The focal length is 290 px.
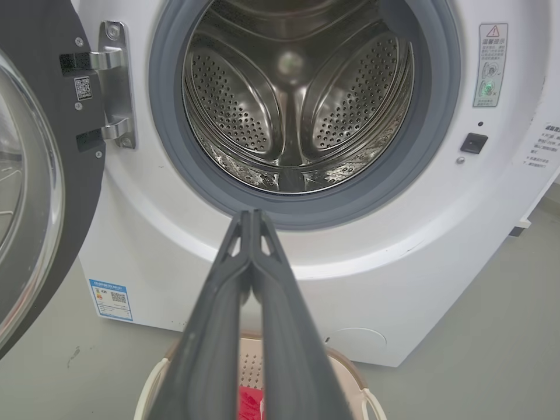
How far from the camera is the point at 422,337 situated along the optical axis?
1.742 feet

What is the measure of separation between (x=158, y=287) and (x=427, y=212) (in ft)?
1.423

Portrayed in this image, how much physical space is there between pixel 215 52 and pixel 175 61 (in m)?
0.382

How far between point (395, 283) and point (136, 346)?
48.9cm

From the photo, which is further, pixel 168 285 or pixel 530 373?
pixel 530 373

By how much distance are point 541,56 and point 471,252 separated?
9.57 inches

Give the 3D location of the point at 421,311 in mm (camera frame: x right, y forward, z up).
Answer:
(227, 489, -165)

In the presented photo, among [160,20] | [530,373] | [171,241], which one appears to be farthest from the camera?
[530,373]

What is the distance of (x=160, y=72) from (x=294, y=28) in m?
0.405

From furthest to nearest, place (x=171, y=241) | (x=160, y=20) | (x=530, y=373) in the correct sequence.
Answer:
1. (x=530, y=373)
2. (x=171, y=241)
3. (x=160, y=20)

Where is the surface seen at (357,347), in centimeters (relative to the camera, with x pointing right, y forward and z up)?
(14.2, 55.7, -25.6)

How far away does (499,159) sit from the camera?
1.123 feet

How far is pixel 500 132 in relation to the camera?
0.333 meters

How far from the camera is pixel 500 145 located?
0.338 meters

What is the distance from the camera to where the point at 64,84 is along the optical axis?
9.39 inches

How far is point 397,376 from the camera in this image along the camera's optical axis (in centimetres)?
60.6

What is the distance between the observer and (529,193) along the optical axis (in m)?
0.356

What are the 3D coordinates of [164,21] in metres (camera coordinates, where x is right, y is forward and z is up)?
(-0.118, 0.278, 0.194)

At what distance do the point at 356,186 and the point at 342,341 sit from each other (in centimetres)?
30.2

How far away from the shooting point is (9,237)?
230 millimetres

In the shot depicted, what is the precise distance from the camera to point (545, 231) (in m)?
1.211

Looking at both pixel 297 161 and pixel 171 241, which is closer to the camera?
pixel 171 241

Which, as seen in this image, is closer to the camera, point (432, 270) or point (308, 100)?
point (432, 270)
